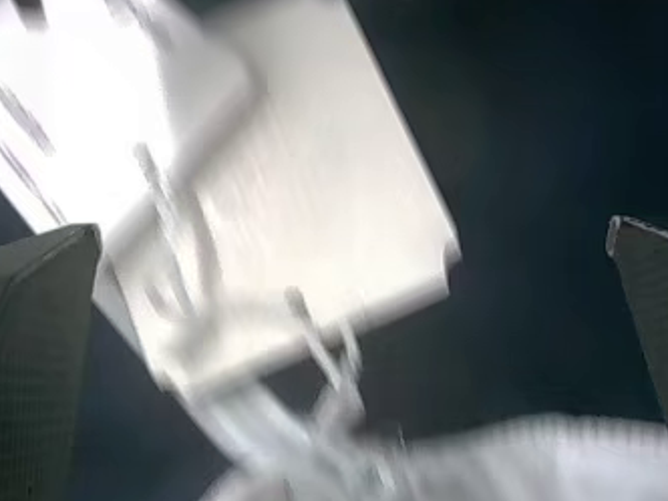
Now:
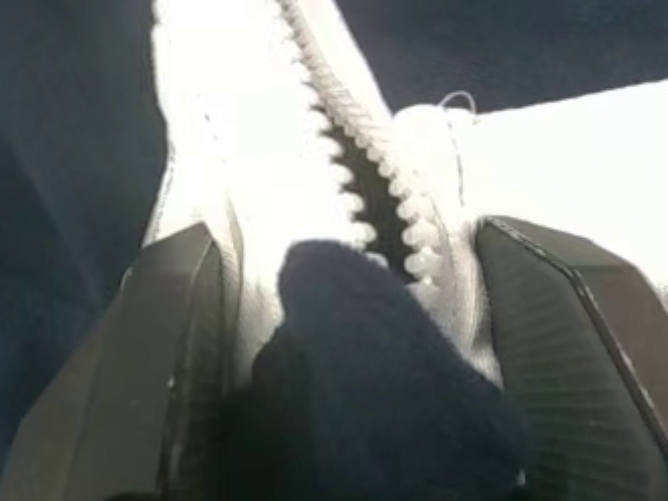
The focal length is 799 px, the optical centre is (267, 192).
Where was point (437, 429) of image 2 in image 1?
out of view
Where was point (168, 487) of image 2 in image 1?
on the gripper
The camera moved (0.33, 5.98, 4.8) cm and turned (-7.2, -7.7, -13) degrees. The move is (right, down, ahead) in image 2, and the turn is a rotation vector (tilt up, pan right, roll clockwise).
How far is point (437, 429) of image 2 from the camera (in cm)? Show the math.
In image 1: out of view, so can't triangulate
Depth by eye ≈ 7.3 cm
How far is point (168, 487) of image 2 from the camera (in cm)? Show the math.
In image 1: it moves with the camera, so can't triangulate
Depth by eye ≈ 6.1 cm
